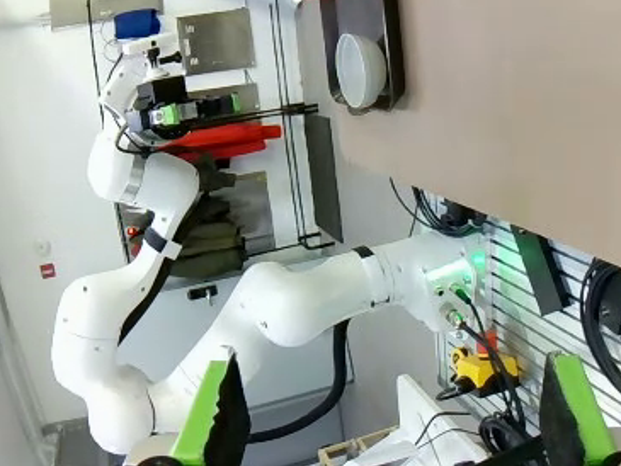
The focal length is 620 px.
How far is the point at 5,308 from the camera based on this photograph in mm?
4350

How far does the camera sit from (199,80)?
4.190 m

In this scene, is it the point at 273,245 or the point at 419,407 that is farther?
the point at 273,245

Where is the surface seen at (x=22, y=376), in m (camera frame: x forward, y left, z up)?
(4.442, 2.283, -1.129)

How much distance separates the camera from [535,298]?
89.6 centimetres

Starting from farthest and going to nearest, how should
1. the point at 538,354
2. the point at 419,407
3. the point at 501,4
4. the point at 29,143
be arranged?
the point at 29,143, the point at 419,407, the point at 538,354, the point at 501,4

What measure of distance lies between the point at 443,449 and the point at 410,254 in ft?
1.412

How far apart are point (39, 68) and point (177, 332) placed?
220.6 cm

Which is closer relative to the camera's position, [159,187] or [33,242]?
[159,187]

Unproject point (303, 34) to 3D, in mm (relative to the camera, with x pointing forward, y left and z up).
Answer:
(4103, 65, 1358)

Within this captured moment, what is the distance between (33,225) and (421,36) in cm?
411.1

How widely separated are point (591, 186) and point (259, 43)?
394.0cm

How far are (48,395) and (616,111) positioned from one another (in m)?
4.987

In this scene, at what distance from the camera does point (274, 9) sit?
4141 millimetres

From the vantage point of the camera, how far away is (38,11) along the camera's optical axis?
3.849 meters

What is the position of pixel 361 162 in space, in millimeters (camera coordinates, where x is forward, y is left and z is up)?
(1083, -89, 125)

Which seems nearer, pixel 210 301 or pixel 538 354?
pixel 538 354

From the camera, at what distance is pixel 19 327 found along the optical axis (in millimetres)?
4414

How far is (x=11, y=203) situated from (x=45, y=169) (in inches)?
14.46

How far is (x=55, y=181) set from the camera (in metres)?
4.194

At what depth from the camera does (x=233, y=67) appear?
420.7 cm

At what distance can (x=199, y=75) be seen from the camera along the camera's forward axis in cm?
418.1

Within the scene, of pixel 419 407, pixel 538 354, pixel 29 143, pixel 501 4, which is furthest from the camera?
pixel 29 143
